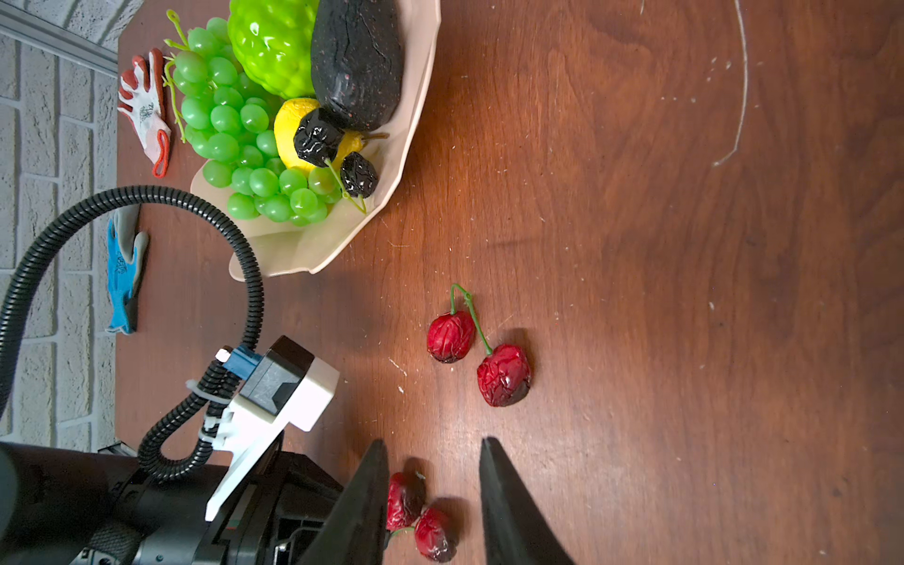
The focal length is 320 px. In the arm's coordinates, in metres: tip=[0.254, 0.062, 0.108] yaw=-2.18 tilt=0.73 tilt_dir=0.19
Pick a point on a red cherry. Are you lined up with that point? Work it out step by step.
Red cherry: at (504, 371)
Spot straight below the gripper: (520, 377)
Gap right in the picture ≈ -0.008 m
Gap up in the picture ≈ 0.003 m
Picture right, in the arm's axes = (cos(yaw), sin(yaw)) = (cos(-2.18), sin(-2.18)) = (-0.572, -0.820)
Picture up, in the arm's axes = (-sin(yaw), cos(yaw)) = (0.820, -0.572)
Move = gap right × picture right + gap up × picture up = -0.008 × (-0.572, -0.820) + 0.003 × (0.820, -0.572) = (0.007, 0.005) m
Goal = tip + move = (0.254, 0.062) + (0.007, 0.005) = (0.261, 0.067) m
Distance to move = √(0.007² + 0.005²) = 0.009 m
Lined up (within 0.02 m)? 0.009 < 0.02, so yes
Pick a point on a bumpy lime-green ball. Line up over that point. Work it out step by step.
Bumpy lime-green ball: at (274, 60)
Spot straight below the gripper: (520, 377)
Gap right in the picture ≈ -0.151 m
Gap up in the picture ≈ 0.186 m
Picture right, in the arm's axes = (cos(yaw), sin(yaw)) = (cos(-2.18), sin(-2.18)) = (-0.572, -0.820)
Picture up, in the arm's axes = (-sin(yaw), cos(yaw)) = (0.820, -0.572)
Move = gap right × picture right + gap up × picture up = -0.151 × (-0.572, -0.820) + 0.186 × (0.820, -0.572) = (0.239, 0.017) m
Goal = tip + move = (0.254, 0.062) + (0.239, 0.017) = (0.493, 0.079) m
Distance to move = √(0.239² + 0.017²) = 0.240 m
Already lined up (within 0.02 m)? 0.240 ≥ 0.02, so no
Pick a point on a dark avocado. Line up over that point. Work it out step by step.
Dark avocado: at (356, 45)
Spot straight below the gripper: (520, 377)
Gap right in the picture ≈ -0.084 m
Gap up in the picture ≈ 0.176 m
Picture right, in the arm's axes = (cos(yaw), sin(yaw)) = (cos(-2.18), sin(-2.18)) = (-0.572, -0.820)
Picture up, in the arm's axes = (-sin(yaw), cos(yaw)) = (0.820, -0.572)
Move = gap right × picture right + gap up × picture up = -0.084 × (-0.572, -0.820) + 0.176 × (0.820, -0.572) = (0.192, -0.032) m
Goal = tip + move = (0.254, 0.062) + (0.192, -0.032) = (0.446, 0.030) m
Distance to move = √(0.192² + (-0.032)²) = 0.195 m
Already lined up (within 0.02 m)? 0.195 ≥ 0.02, so no
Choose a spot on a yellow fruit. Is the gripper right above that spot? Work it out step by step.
Yellow fruit: at (296, 108)
Spot straight below the gripper: (520, 377)
Gap right in the picture ≈ -0.143 m
Gap up in the picture ≈ 0.158 m
Picture right, in the arm's axes = (cos(yaw), sin(yaw)) = (cos(-2.18), sin(-2.18)) = (-0.572, -0.820)
Picture up, in the arm's axes = (-sin(yaw), cos(yaw)) = (0.820, -0.572)
Move = gap right × picture right + gap up × picture up = -0.143 × (-0.572, -0.820) + 0.158 × (0.820, -0.572) = (0.211, 0.027) m
Goal = tip + move = (0.254, 0.062) + (0.211, 0.027) = (0.465, 0.089) m
Distance to move = √(0.211² + 0.027²) = 0.213 m
Lined up (within 0.02 m)? 0.213 ≥ 0.02, so no
